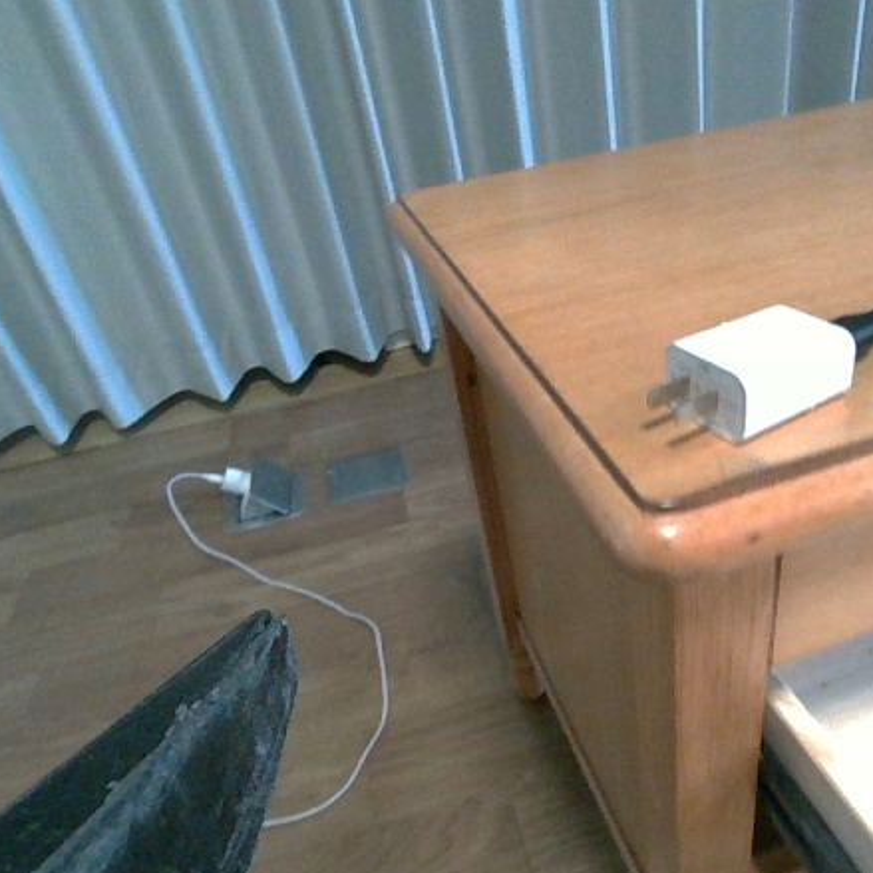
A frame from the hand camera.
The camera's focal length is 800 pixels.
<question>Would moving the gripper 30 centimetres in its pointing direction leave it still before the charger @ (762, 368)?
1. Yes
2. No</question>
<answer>2. No</answer>
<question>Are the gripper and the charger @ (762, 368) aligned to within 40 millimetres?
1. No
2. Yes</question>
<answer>1. No</answer>
